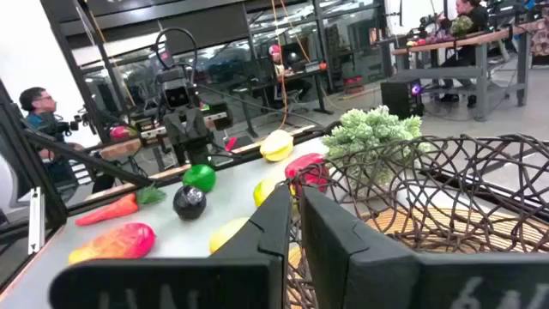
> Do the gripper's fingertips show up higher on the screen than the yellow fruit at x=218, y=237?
yes
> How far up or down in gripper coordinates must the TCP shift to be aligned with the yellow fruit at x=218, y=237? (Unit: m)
down 0.173
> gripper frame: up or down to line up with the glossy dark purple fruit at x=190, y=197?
down
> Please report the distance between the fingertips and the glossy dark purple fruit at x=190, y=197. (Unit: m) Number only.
0.444
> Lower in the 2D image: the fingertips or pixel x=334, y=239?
pixel x=334, y=239
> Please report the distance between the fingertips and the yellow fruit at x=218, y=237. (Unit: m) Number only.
0.278
